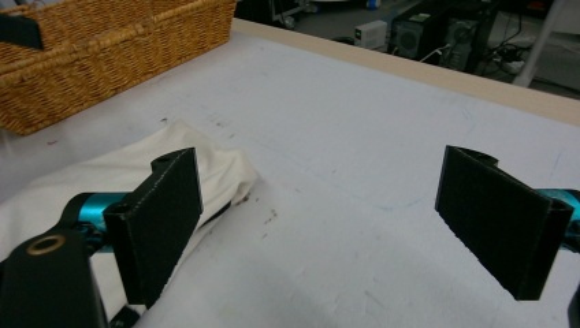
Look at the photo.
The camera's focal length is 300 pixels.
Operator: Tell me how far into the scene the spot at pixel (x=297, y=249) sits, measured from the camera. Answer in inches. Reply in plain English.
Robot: Looking through the camera, the spot at pixel (x=297, y=249) is about 8.6 inches away.
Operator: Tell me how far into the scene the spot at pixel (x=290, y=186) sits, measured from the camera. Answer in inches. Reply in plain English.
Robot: Looking through the camera, the spot at pixel (x=290, y=186) is about 10.4 inches away.
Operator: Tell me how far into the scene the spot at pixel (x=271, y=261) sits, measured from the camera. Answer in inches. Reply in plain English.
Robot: Looking through the camera, the spot at pixel (x=271, y=261) is about 8.4 inches away.
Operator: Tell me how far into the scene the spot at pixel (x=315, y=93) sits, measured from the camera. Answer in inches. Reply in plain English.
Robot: Looking through the camera, the spot at pixel (x=315, y=93) is about 14.8 inches away.
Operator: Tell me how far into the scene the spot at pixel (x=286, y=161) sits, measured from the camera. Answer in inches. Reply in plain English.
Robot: Looking through the camera, the spot at pixel (x=286, y=161) is about 11.4 inches away.
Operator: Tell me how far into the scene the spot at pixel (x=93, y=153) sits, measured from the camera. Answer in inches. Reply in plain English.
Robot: Looking through the camera, the spot at pixel (x=93, y=153) is about 13.1 inches away.
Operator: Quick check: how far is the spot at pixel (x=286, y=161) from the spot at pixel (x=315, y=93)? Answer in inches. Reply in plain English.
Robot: Straight-line distance, the spot at pixel (x=286, y=161) to the spot at pixel (x=315, y=93): 5.0 inches.
